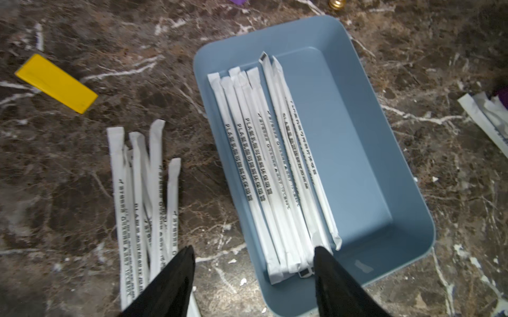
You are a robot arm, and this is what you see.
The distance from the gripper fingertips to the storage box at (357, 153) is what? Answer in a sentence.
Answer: The fingertips are 0.199 metres from the storage box at (357, 153).
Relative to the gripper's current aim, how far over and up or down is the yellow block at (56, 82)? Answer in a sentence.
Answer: Shift it 0.212 metres to the left and 0.066 metres up.
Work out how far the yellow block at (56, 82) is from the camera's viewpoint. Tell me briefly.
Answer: Approximately 0.195 metres.
